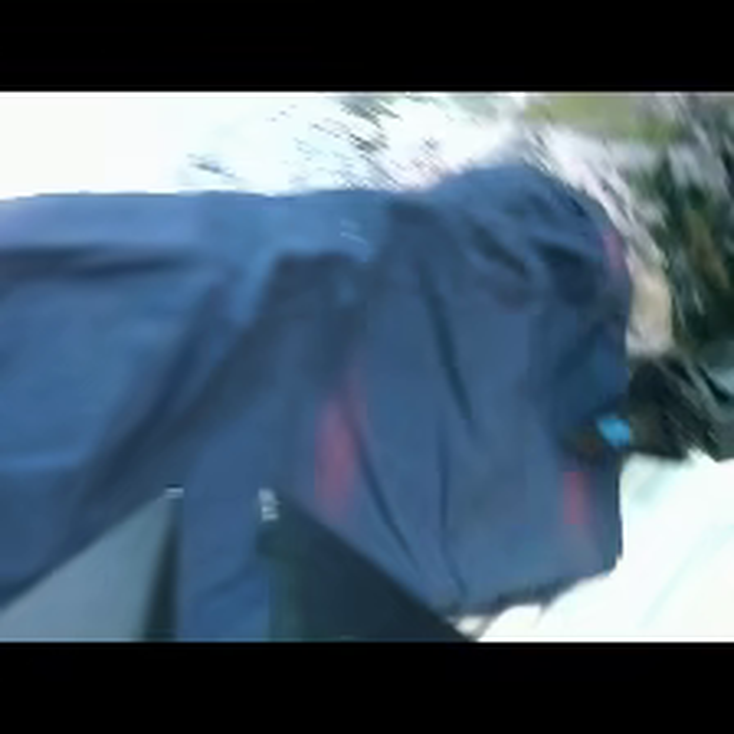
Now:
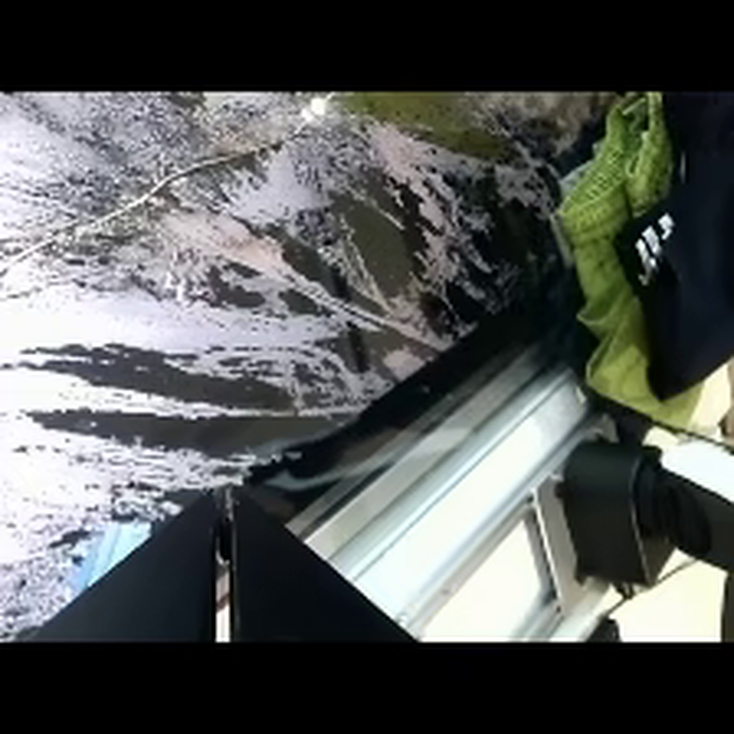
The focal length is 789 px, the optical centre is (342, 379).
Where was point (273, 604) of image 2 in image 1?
on the gripper
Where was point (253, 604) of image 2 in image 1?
on the gripper
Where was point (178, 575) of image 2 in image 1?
on the gripper
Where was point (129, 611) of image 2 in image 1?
on the gripper
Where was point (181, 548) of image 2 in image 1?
on the gripper
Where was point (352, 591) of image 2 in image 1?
on the gripper
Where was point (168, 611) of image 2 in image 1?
on the gripper
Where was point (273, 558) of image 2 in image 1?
on the gripper
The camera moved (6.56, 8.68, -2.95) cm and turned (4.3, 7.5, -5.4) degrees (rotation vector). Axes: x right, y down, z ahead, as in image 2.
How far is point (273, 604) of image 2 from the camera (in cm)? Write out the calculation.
Match in image 1: it moves with the camera, so can't triangulate
Depth ≈ 10.9 cm
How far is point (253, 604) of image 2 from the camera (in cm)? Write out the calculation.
Match in image 1: it moves with the camera, so can't triangulate
Depth ≈ 11.3 cm
